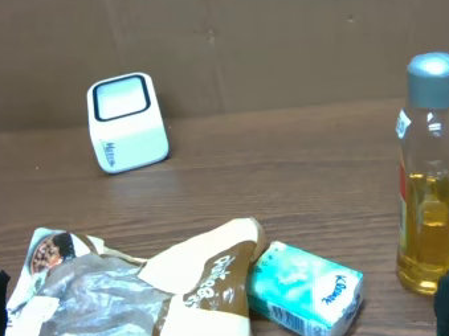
Do you know how far the fingertips are from the yellow bottle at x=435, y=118? Use cm. Round it.
=> 20 cm.
The teal packet: how do the jaws need to move on all three axes to get there? Use cm. Round it.
=> Right by 5 cm; down by 15 cm; forward by 15 cm.
